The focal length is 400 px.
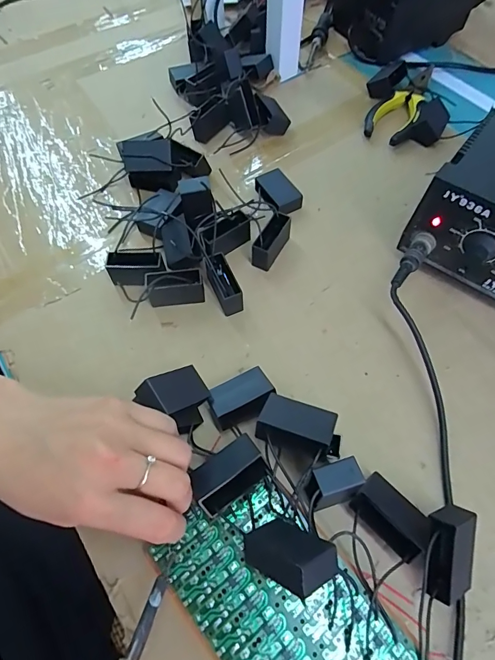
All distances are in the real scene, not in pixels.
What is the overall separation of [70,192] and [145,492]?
33.9cm

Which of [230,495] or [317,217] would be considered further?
[317,217]

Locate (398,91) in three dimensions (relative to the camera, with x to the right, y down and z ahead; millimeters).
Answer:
(181, -285, 476)

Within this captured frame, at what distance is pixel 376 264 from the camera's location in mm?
376

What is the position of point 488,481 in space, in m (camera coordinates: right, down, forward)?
(0.174, 0.109, 0.288)

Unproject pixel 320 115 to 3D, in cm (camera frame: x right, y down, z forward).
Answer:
(8.9, -26.0, 48.3)

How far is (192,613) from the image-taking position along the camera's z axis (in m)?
0.24

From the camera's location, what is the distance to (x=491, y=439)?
301 millimetres

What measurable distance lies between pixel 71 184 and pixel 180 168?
127 millimetres

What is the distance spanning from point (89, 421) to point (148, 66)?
1.663 ft

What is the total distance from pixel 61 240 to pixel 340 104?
1.214ft

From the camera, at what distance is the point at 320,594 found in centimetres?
24.4

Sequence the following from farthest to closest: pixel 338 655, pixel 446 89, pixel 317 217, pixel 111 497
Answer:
pixel 446 89
pixel 317 217
pixel 338 655
pixel 111 497

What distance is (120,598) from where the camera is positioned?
25.4 cm

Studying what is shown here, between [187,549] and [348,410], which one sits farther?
[348,410]

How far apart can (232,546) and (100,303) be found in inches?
9.12

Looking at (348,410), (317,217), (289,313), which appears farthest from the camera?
(317,217)

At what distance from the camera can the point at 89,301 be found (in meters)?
0.36

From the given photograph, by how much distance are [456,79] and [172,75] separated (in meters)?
0.36

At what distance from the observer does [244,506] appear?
0.27 meters

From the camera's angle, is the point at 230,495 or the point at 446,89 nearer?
the point at 230,495

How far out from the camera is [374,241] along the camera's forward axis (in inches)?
15.40

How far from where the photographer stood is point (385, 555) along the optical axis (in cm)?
26.4
